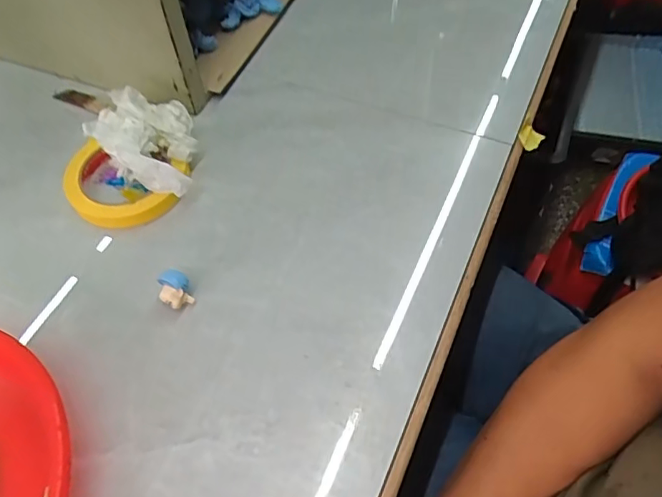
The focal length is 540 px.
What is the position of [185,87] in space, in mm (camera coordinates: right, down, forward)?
(-134, -149, 499)

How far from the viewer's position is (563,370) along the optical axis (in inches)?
15.04

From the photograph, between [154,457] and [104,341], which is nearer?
[154,457]

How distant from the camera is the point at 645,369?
36.4 cm

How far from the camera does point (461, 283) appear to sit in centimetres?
42.0

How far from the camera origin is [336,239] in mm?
445

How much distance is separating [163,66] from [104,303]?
218mm

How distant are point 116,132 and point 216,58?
0.148 meters

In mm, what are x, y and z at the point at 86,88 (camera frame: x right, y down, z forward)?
(-248, -163, 547)

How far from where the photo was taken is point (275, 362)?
38.6 centimetres

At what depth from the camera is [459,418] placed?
516 millimetres

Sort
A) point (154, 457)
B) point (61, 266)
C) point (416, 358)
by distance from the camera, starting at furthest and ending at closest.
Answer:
1. point (61, 266)
2. point (416, 358)
3. point (154, 457)

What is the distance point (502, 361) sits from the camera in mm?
528

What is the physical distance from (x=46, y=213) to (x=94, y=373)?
0.530 ft

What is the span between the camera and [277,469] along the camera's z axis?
347 mm

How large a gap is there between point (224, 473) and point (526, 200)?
3.440ft

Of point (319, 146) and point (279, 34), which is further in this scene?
point (279, 34)

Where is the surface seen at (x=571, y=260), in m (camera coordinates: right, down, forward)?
(0.363, 0.018, 0.814)

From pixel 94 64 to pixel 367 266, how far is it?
0.337m

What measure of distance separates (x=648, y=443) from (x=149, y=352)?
0.352 metres

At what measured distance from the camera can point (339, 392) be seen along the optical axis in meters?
0.373

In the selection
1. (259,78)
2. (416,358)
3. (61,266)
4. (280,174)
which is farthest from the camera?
(259,78)

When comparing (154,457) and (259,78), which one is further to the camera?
(259,78)
